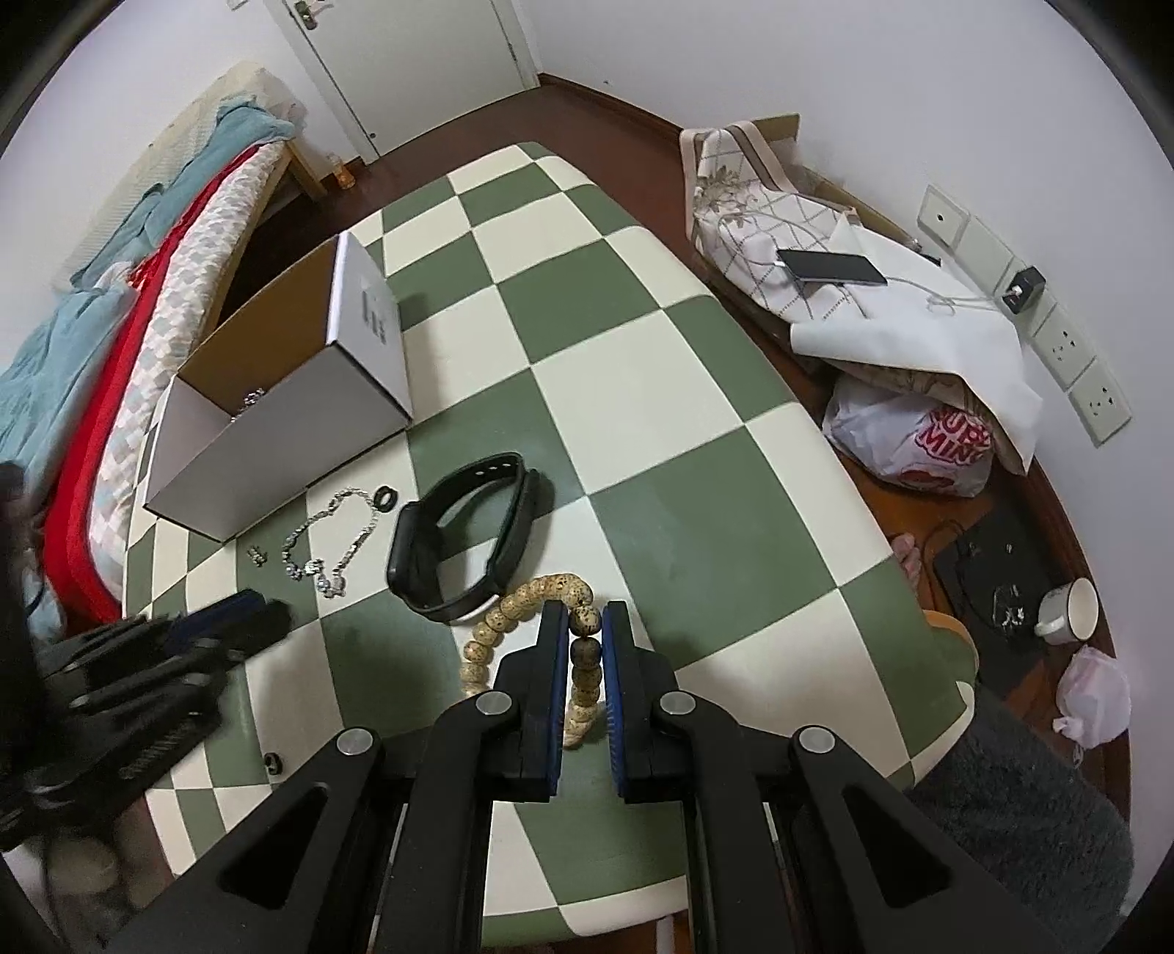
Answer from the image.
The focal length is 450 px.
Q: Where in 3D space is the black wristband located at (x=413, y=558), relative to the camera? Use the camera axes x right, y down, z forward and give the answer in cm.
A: (-6.5, 2.2, 16.3)
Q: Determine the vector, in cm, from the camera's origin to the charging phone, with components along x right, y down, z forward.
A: (29.4, -30.4, 48.2)
